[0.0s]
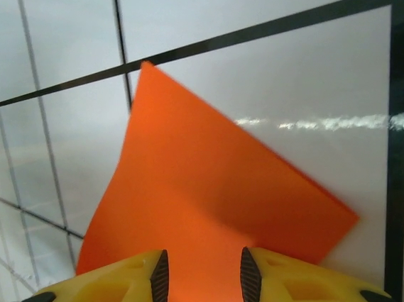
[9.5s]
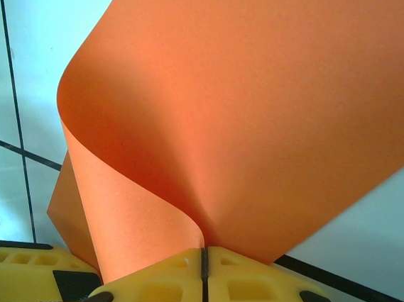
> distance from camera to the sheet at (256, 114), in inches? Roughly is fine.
3 inches.
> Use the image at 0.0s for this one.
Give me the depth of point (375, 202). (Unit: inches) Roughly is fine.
3 inches.
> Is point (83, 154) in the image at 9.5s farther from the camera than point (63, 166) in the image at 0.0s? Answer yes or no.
No.
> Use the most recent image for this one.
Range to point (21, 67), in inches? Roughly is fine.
6 inches.
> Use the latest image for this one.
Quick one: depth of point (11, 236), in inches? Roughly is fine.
8 inches.
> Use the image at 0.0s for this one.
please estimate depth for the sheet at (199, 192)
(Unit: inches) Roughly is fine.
4 inches.
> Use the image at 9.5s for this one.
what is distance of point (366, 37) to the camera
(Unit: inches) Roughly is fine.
2 inches.
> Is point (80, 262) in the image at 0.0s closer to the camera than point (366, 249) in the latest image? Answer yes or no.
No.
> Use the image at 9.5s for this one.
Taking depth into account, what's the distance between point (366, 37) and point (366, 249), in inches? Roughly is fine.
2 inches.
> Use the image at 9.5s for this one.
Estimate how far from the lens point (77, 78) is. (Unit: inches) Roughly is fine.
4 inches.
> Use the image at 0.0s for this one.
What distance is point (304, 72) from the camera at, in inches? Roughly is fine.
3 inches.
